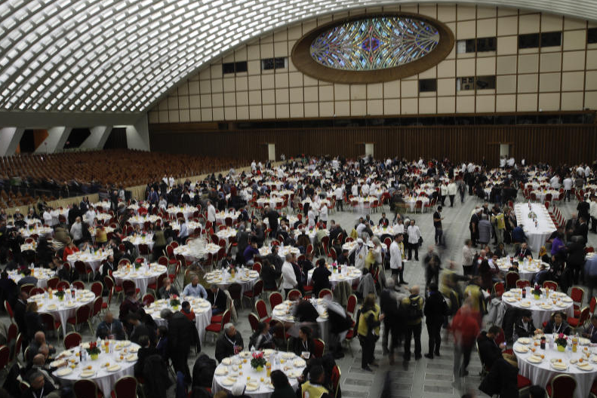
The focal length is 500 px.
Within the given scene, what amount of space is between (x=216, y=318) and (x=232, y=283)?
1264 mm

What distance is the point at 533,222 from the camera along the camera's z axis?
1557cm

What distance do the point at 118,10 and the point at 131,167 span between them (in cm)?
1051

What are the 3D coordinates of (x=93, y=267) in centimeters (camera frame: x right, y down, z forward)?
(-515, 175, 1284)

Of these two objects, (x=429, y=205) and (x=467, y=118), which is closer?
(x=429, y=205)

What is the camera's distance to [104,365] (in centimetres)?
728

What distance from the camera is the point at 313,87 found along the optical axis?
38.5 metres

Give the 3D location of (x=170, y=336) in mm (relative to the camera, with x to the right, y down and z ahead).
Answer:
(-1906, 2053, 7513)

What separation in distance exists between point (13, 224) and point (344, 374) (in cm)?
1385

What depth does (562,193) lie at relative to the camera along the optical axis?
828 inches

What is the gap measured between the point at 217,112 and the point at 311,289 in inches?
1345

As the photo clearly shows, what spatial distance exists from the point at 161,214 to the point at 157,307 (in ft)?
31.5

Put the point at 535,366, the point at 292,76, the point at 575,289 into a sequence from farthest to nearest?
the point at 292,76 → the point at 575,289 → the point at 535,366

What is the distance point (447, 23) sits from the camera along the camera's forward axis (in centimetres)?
3361

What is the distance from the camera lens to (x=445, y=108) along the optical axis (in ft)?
114

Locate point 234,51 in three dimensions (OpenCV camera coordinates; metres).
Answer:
(-5.19, -11.99, 40.88)

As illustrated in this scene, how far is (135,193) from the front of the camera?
25232mm

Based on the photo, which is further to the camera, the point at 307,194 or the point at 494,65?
the point at 494,65

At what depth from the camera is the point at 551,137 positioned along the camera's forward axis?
32051mm

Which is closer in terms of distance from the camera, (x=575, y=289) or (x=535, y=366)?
(x=535, y=366)

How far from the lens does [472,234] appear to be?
1454 cm

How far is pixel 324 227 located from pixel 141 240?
529 centimetres

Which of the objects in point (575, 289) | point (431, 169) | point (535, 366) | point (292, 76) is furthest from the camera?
point (292, 76)
